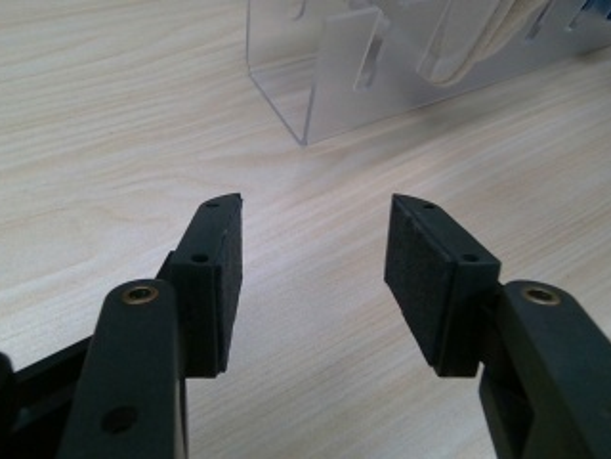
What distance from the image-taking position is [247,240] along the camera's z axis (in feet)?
0.58

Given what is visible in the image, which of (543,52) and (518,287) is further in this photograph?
(543,52)

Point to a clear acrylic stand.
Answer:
[333,87]

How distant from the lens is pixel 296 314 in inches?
6.32

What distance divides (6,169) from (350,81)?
16.0 cm

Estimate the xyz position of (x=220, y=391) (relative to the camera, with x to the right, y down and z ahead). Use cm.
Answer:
(-2.9, 5.6, 14.1)

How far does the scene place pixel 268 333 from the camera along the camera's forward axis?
0.15 metres

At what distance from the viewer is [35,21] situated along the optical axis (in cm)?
24.0

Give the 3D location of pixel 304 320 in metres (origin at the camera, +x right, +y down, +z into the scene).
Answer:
(-0.001, 0.035, 0.160)

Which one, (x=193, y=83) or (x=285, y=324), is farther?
(x=193, y=83)

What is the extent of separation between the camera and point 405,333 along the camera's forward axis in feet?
0.53

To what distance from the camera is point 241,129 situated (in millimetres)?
213

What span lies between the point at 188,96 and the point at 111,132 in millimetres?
45

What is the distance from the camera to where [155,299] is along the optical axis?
0.07 meters

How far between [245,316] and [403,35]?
0.14 meters

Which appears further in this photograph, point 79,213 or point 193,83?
point 193,83

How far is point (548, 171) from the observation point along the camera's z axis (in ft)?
0.74

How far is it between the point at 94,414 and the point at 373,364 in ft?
0.39
